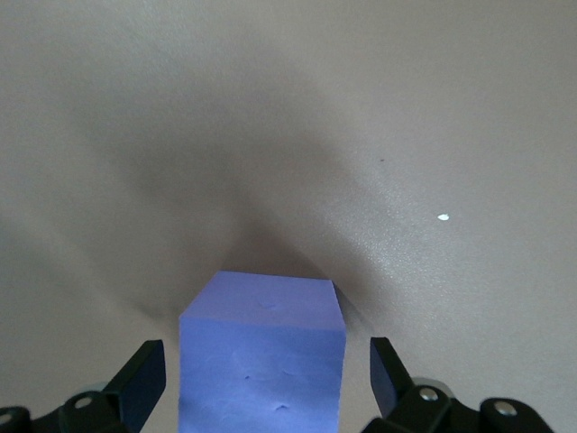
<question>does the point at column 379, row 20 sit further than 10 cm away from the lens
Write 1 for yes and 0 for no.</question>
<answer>1</answer>
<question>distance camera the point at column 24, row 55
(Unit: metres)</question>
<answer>0.169 m</answer>
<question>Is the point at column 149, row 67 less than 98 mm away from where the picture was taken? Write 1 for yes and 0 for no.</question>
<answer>0</answer>
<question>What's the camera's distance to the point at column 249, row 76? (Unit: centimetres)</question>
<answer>16.5 cm</answer>
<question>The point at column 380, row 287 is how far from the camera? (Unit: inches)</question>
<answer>6.8 in</answer>
